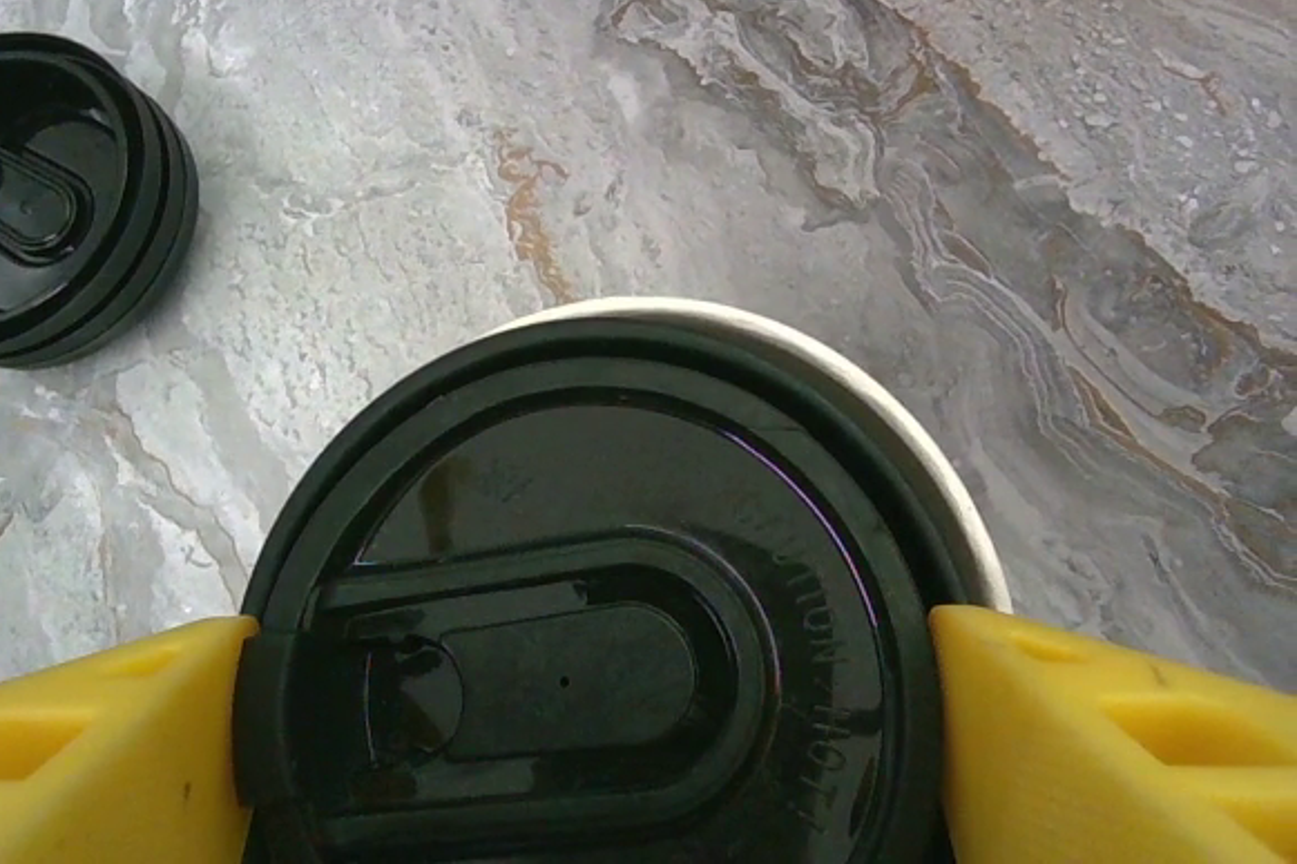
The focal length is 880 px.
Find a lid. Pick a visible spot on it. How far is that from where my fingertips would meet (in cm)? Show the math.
Where the fingertips would meet: pixel (595, 659), depth: about 9.3 cm
Lid: pixel (590, 606), depth: about 9.3 cm
Forward = object depth - fingertip depth = 9.3 - 9.3 = 0.0 cm
Right of the fingertips: about -0.1 cm
Down from the fingertips: about -0.6 cm
Straight-line distance = sqrt(forward^2 + right^2 + down^2) = sqrt(0.0^2 + (-0.1)^2 + (-0.6)^2) = 0.6 cm
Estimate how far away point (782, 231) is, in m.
0.242
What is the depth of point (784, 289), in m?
0.236
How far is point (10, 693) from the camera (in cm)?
7.4
